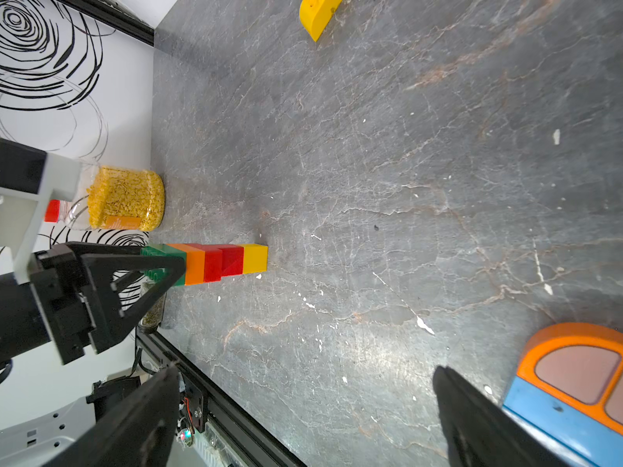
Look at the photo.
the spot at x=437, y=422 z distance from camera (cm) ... 21
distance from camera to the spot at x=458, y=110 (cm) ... 20
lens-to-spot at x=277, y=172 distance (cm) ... 34
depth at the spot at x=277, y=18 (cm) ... 34
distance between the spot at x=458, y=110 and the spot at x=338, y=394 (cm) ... 27
